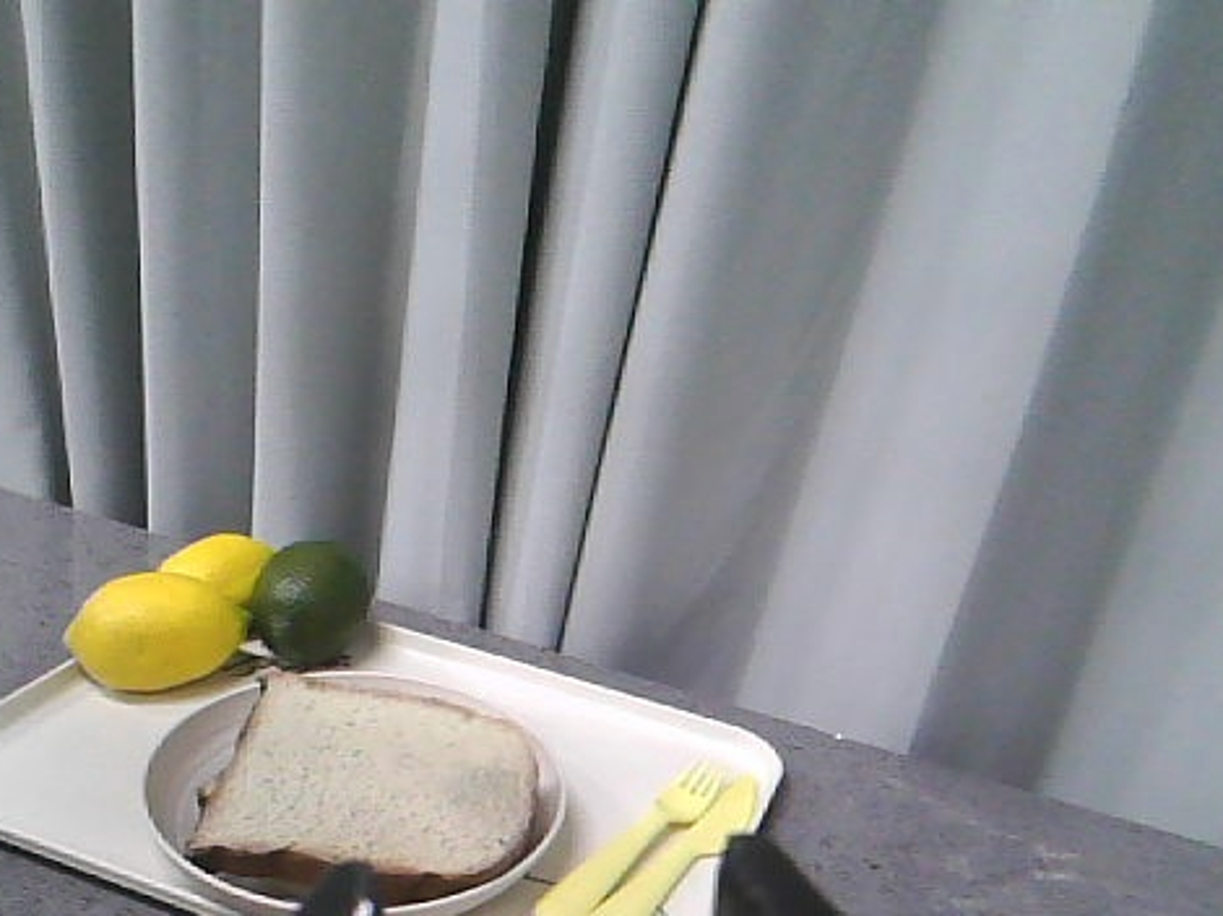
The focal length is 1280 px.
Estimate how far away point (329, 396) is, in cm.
81.9
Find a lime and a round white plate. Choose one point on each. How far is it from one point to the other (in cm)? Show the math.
Lime: pixel (310, 605), depth ≈ 70.5 cm
Round white plate: pixel (193, 753), depth ≈ 61.8 cm
Offset in the image plane ≈ 8.2 cm
Depth offset = 70.5 − 61.8 = 8.7 cm
Total distance = √(offset in the image plane² + depth offset²) = √(8.2² + 8.7²) = 12.0 cm
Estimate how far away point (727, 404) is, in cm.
73.0
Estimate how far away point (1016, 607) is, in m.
0.72
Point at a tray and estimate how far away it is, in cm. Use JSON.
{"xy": [42, 768], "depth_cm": 62.4}
